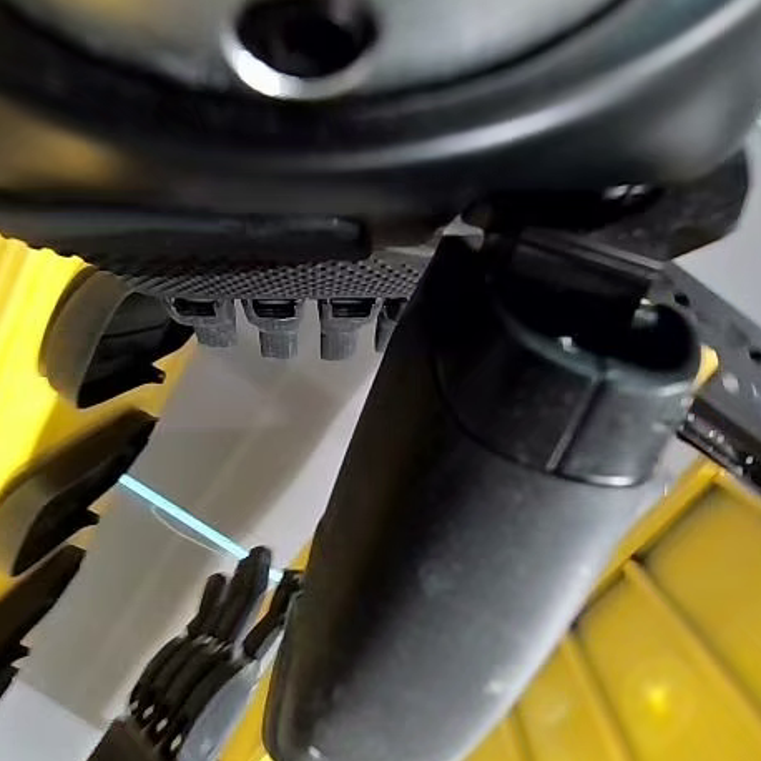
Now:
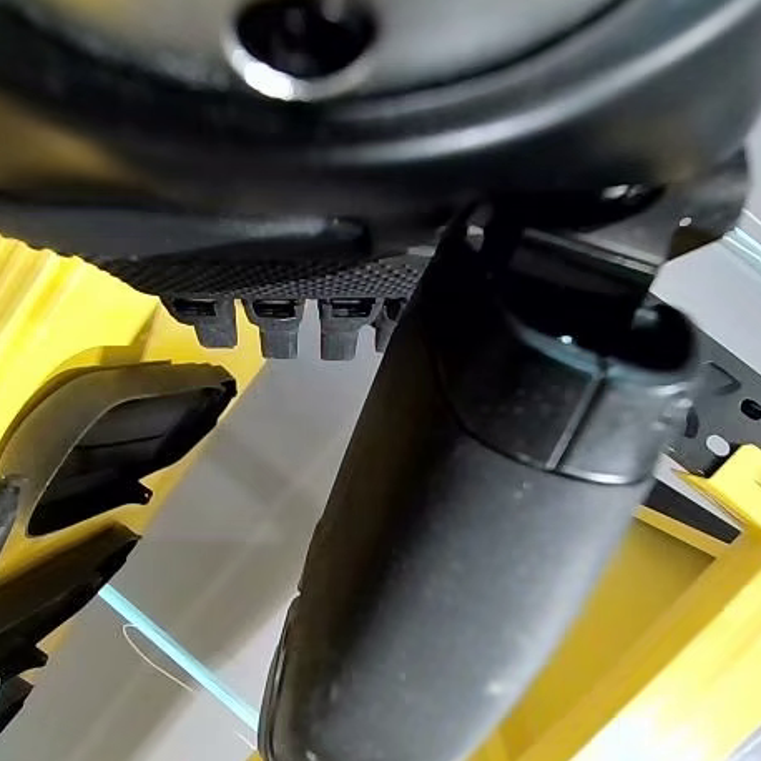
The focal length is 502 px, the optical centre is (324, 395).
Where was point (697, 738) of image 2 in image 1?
hidden
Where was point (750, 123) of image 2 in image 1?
on the gripper
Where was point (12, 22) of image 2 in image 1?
on the gripper
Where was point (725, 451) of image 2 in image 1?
hidden
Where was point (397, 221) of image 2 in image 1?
on the gripper
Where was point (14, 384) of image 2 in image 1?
[49, 278]
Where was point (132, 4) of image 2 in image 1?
on the gripper
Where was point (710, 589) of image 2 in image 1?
hidden
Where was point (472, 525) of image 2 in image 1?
on the gripper
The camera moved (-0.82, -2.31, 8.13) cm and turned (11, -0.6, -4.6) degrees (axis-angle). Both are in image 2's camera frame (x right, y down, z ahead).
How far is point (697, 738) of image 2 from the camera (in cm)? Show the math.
Same point in image 1: hidden, so can't triangulate
Depth ≈ 24.7 cm
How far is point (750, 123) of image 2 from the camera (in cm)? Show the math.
Same point in image 1: it moves with the camera, so can't triangulate
Depth ≈ 4.8 cm
